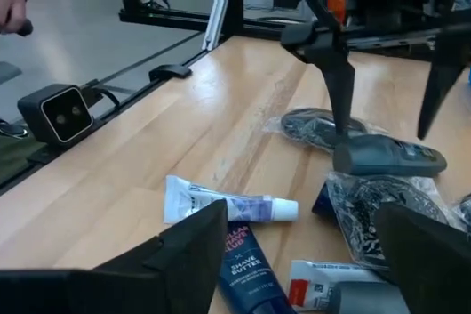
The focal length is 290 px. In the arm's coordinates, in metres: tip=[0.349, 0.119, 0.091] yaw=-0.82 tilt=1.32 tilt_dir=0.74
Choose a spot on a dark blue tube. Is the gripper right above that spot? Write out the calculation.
Dark blue tube: pixel (249, 276)
Where the gripper would land: (288, 308)
Offset right in the picture ~ -0.022 m
Offset up in the picture ~ 0.016 m
Picture right, in the arm's axes = (cos(yaw), sin(yaw)) = (cos(-0.82), sin(-0.82)) = (0.682, -0.731)
Picture up, in the arm's axes = (-sin(yaw), cos(yaw)) = (0.731, 0.682)
Move = offset right * picture right + offset up * picture up = -0.022 * (0.682, -0.731) + 0.016 * (0.731, 0.682) = (-0.003, 0.027) m
Target = tip + move = (0.349, 0.119) + (-0.003, 0.027) = (0.346, 0.146) m
Length of the move = sqrt((-0.003)**2 + 0.027**2) = 0.027 m
Lined up (within 0.02 m)? 0.027 >= 0.02, so no
